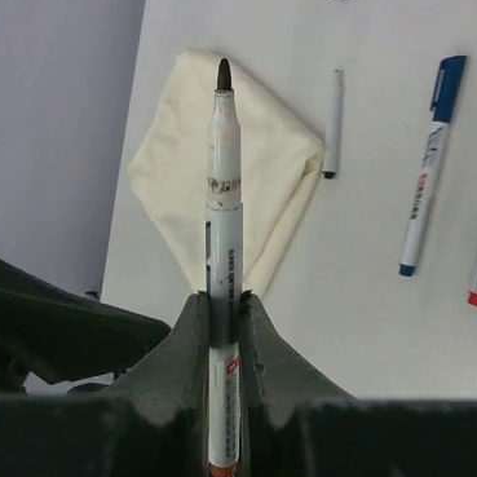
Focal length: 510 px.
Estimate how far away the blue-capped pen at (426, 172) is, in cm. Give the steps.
Real size: about 13.7 cm
Opposite edges: (403, 274), (454, 57)
Apparent size = sqrt((454 - 403)^2 + (274 - 57)^2) = 223 px
Distance from the camera = focal length * real size / apparent size = 510 * 13.7 / 223 = 31.3 cm
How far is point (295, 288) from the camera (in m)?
0.413
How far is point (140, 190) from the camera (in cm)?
57.1
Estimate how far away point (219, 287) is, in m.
0.133
